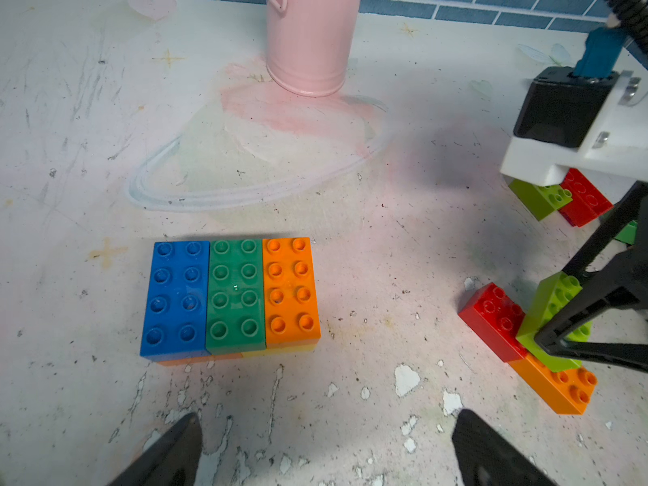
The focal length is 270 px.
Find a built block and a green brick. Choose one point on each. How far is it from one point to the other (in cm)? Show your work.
Built block: pixel (176, 311), depth: about 15.4 cm
Green brick: pixel (235, 280), depth: about 16.6 cm
Gap in the image plane: about 3.3 cm
Depth gap = 16.6 - 15.4 = 1.2 cm
Straight-line distance = sqrt(gap in the image plane^2 + depth gap^2) = sqrt(3.3^2 + 1.2^2) = 3.5 cm
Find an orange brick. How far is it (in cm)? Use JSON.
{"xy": [565, 389], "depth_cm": 19.2}
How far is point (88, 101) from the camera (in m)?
0.253
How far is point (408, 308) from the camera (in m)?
0.218
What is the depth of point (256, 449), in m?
0.165
